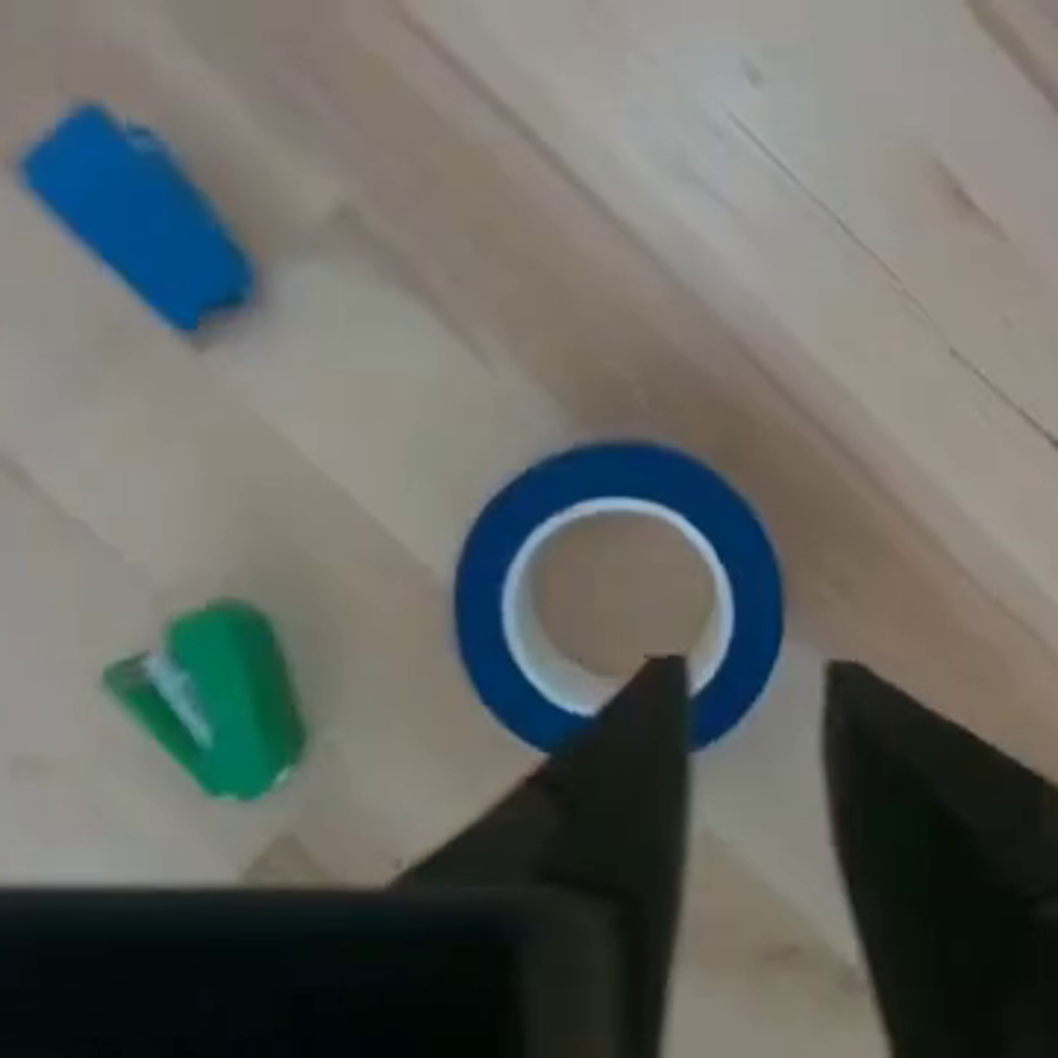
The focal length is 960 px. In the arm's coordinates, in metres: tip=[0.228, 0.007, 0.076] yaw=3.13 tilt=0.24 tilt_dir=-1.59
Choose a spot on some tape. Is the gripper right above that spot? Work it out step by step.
Tape: at (615, 477)
Where the gripper would land: (727, 585)
Offset right in the picture ≈ -0.021 m
Offset up in the picture ≈ 0.020 m
Picture right, in the arm's axes = (cos(yaw), sin(yaw)) = (cos(3.13), sin(3.13)) = (-1.000, 0.012)
Picture up, in the arm's axes = (-sin(yaw), cos(yaw)) = (-0.012, -1.000)
Move = offset right × picture right + offset up × picture up = -0.021 × (-1.000, 0.012) + 0.020 × (-0.012, -1.000) = (0.021, -0.020) m
New position = tip + move = (0.228, 0.007) + (0.021, -0.020) = (0.249, -0.013) m
Length of the move = √(0.021² + (-0.020)²) = 0.029 m
Lined up (within 0.02 m)? 0.029 ≥ 0.02, so no
